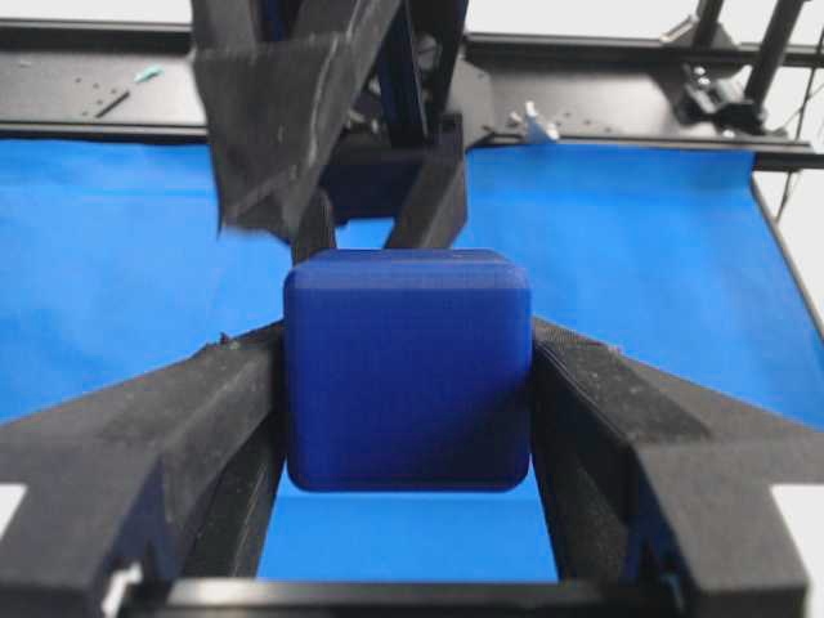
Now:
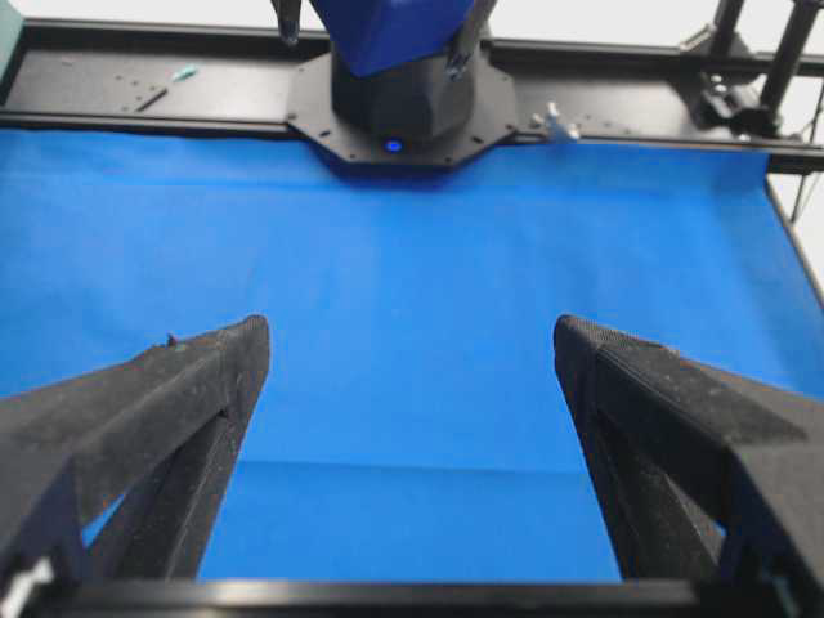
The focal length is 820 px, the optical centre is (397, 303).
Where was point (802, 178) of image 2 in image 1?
[789, 176]
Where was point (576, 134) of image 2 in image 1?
[555, 134]
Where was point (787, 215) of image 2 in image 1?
[773, 215]
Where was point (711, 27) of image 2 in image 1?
[693, 18]
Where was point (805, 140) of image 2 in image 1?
[791, 136]
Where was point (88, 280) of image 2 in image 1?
[45, 301]
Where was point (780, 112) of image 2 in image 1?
[765, 106]
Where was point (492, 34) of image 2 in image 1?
[468, 28]
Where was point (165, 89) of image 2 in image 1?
[127, 92]
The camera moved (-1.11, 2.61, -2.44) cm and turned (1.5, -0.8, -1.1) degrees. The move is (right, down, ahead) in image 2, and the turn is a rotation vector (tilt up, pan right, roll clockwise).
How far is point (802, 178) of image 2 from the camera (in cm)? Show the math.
Match in image 1: (789, 176)
Lens distortion: small
With the camera's turn undone = (789, 176) rotated by (-1.5, 0.8, 1.1) degrees = (804, 205)
Shift in y = 205 - 178 = 27 px
Pixels from centre = 205 - 303 = -98 px
Depth = (focal length * move down - pixels from centre * move ahead) / shift = (820 * 2.61 - (-98) * (-2.44)) / 27 = (2140.2 - 239.12) / 27 = 1901.08 / 27 = 70.4 cm
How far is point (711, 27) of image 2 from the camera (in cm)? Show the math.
Match in image 1: (693, 18)
Lens distortion: small
With the camera's turn undone = (693, 18) rotated by (-1.5, 0.8, 1.1) degrees = (709, 46)
Shift in y = 46 - 27 = 19 px
Pixels from centre = 46 - 303 = -257 px
Depth = (focal length * move down - pixels from centre * move ahead) / shift = (820 * 2.61 - (-257) * (-2.44)) / 19 = (2140.2 - 627.08) / 19 = 1513.12 / 19 = 79.6 cm
